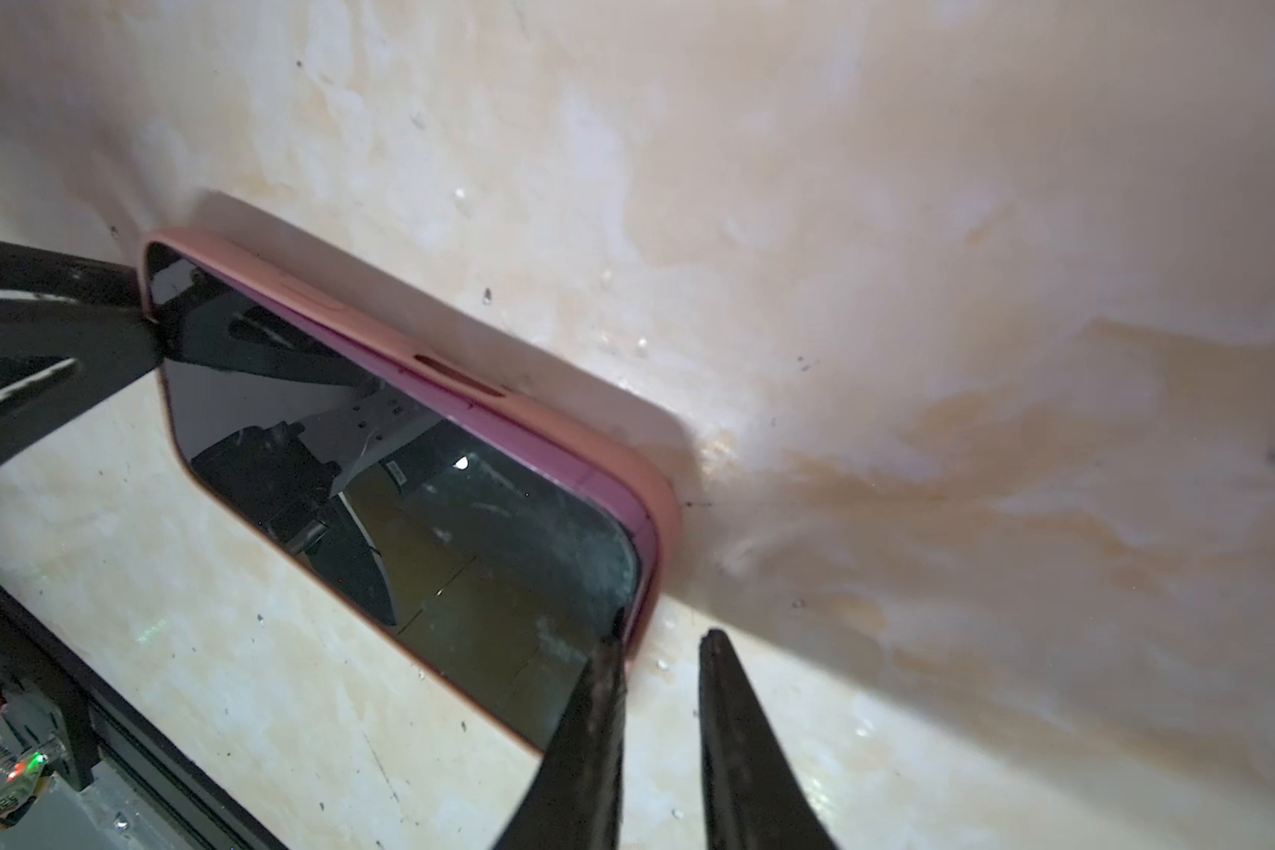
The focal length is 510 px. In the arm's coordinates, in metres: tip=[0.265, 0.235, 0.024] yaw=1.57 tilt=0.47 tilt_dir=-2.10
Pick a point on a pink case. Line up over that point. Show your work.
Pink case: at (605, 472)
Where the gripper would land: (679, 611)
Offset right in the picture ≈ -0.011 m
Offset up in the picture ≈ 0.031 m
Picture right, in the arm's axes = (cos(yaw), sin(yaw)) = (cos(1.57), sin(1.57)) = (0.001, 1.000)
Picture up, in the arm's axes = (-sin(yaw), cos(yaw)) = (-1.000, 0.001)
Move = offset right × picture right + offset up × picture up = -0.011 × (0.001, 1.000) + 0.031 × (-1.000, 0.001) = (-0.031, -0.011) m
Goal = tip + move = (0.265, 0.235) + (-0.031, -0.011) = (0.234, 0.224) m
Length of the move = √((-0.031)² + (-0.011)²) = 0.033 m
Already lined up (within 0.02 m)? 0.033 ≥ 0.02, so no
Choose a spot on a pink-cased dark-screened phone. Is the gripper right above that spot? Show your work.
Pink-cased dark-screened phone: at (283, 366)
Where the gripper would land: (679, 611)
Offset right in the picture ≈ -0.092 m
Offset up in the picture ≈ 0.043 m
Picture right, in the arm's axes = (cos(yaw), sin(yaw)) = (cos(1.57), sin(1.57)) = (0.001, 1.000)
Picture up, in the arm's axes = (-sin(yaw), cos(yaw)) = (-1.000, 0.001)
Move = offset right × picture right + offset up × picture up = -0.092 × (0.001, 1.000) + 0.043 × (-1.000, 0.001) = (-0.043, -0.092) m
Goal = tip + move = (0.265, 0.235) + (-0.043, -0.092) = (0.222, 0.143) m
Length of the move = √((-0.043)² + (-0.092)²) = 0.102 m
Lined up (within 0.02 m)? 0.102 ≥ 0.02, so no
